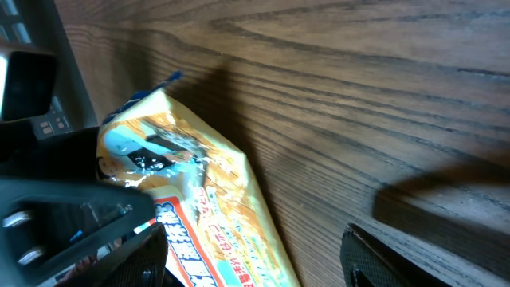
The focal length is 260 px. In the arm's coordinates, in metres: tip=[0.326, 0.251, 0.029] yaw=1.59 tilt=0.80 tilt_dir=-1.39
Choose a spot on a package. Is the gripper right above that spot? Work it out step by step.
Package: at (165, 155)
Where the gripper would land: (313, 188)
Error right in the picture ≈ -0.074 m
Error up in the picture ≈ -0.002 m
Picture right, in the arm's axes = (cos(yaw), sin(yaw)) = (cos(1.59), sin(1.59)) = (-0.019, 1.000)
Picture up, in the arm's axes = (-sin(yaw), cos(yaw)) = (-1.000, -0.019)
Move = error right × picture right + error up × picture up = -0.074 × (-0.019, 1.000) + (-0.002) × (-1.000, -0.019) = (0.003, -0.074) m
Target = tip + move = (0.326, 0.251) + (0.003, -0.074) = (0.329, 0.177) m
Length of the move = √(0.003² + (-0.074)²) = 0.074 m
Lined up (within 0.02 m)? 0.074 ≥ 0.02, so no
